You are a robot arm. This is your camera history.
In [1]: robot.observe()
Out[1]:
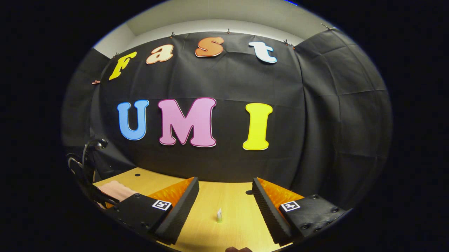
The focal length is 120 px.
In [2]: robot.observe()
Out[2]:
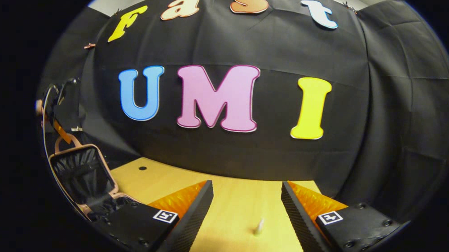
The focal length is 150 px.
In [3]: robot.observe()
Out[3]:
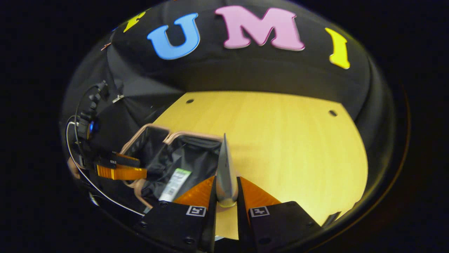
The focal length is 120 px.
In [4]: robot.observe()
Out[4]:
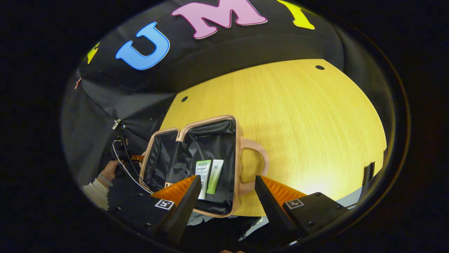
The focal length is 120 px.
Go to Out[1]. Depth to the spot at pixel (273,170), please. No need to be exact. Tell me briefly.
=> The spot at pixel (273,170) sits about 67 cm away.
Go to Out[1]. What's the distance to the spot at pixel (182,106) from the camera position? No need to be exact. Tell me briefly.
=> Looks like 59 cm.
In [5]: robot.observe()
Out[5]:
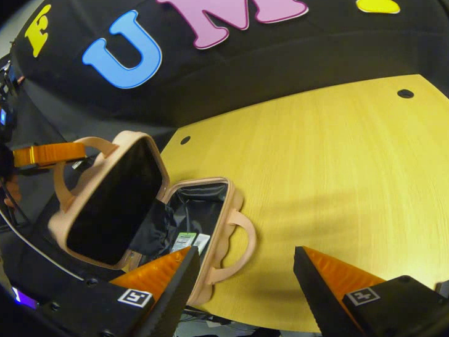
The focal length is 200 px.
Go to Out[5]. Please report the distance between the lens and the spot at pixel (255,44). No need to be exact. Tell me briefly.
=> The spot at pixel (255,44) sits about 47 cm away.
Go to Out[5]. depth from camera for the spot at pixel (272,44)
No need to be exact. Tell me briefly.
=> Depth: 46 cm.
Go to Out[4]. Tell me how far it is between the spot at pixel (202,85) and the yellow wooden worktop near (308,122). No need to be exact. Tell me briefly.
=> About 66 cm, straight-line.
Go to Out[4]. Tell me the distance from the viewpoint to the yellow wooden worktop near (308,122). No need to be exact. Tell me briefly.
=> 28 cm or so.
